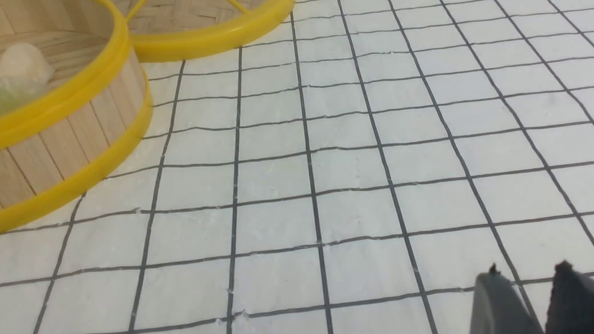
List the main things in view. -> Bamboo steamer basket, its lid or another basket, pale item inside, checked cloth, gripper tips
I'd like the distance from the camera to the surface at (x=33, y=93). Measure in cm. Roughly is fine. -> 34
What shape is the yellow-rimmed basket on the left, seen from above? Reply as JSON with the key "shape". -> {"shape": "round"}
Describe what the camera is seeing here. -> A white surface with a dark checked grid fills most of the view. At the upper left are two round pieces that look like parts of a bamboo steamer with yellow rims, and the nearer one has something pale inside. Dark gripper tips show at the lower right.
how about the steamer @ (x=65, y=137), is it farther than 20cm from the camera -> yes
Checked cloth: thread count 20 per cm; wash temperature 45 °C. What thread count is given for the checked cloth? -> The checked cloth's thread count is given as 20 per cm.
